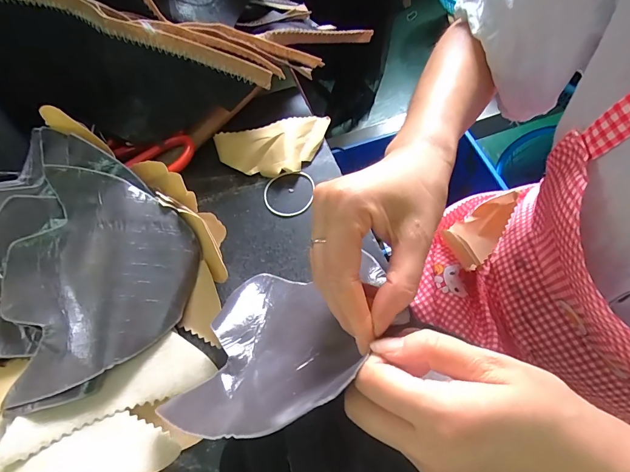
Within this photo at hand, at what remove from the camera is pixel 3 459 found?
0.251 m

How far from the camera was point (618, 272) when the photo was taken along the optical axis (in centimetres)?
22.5

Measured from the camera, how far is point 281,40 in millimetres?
447

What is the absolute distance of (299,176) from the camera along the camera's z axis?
39.1 centimetres

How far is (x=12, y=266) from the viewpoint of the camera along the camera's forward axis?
0.308 meters

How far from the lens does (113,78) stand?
1.261 ft

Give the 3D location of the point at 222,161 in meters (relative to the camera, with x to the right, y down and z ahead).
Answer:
(-0.100, -0.081, 0.396)

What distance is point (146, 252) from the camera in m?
0.309

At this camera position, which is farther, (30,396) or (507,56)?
(507,56)

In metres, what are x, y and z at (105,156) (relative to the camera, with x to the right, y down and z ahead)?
(-0.191, -0.072, 0.333)

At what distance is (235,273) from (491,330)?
255mm

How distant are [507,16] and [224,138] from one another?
0.934 ft

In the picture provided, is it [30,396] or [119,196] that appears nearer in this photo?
[30,396]

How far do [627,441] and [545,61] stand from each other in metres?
0.252

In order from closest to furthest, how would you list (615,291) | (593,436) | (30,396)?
(593,436) → (615,291) → (30,396)

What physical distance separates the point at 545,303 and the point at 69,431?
401 millimetres

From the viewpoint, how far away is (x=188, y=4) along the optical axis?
426 millimetres

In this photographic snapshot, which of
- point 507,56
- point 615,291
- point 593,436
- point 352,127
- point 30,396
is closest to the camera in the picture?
point 593,436

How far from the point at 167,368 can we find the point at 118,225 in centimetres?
12.7

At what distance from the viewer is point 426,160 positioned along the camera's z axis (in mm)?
229

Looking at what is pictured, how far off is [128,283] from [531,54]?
364 millimetres

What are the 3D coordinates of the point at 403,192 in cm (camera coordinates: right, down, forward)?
(5.0, -2.5, 20.7)

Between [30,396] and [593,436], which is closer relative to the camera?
[593,436]
